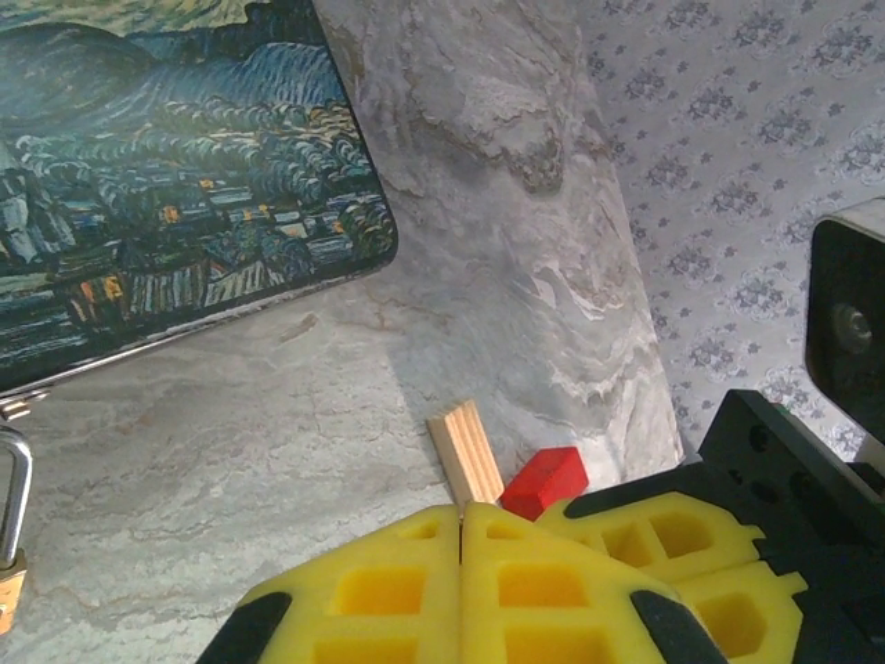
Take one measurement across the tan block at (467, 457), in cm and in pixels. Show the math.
Actual span ~ 3.0 cm
Edges: (443, 467), (490, 449)
Span in pixels = sqrt((490 - 443)**2 + (467 - 449)**2) = 50 px
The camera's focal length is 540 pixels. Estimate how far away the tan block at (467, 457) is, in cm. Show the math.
Depth = focal length * actual span / span in pixels = 540 * 3.0 / 50 = 32.4 cm
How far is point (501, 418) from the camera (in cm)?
35.6
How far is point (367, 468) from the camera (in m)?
0.27
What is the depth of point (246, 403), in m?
0.22
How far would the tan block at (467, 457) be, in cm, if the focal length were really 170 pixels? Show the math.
Depth = focal length * actual span / span in pixels = 170 * 3.0 / 50 = 10.2 cm
